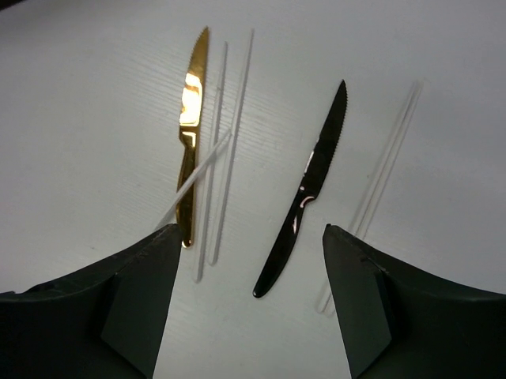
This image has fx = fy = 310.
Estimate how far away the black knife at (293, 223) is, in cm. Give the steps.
Real size ~ 19.7 cm
Edges: (263, 295), (346, 98)
Size in the image = sqrt((346 - 263)**2 + (295 - 98)**2) = 214 px
Distance = focal length * real size / size in the image = 310 * 19.7 / 214 = 28.5 cm
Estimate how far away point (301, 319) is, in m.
0.27
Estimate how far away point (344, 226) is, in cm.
28.0
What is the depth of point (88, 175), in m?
0.30
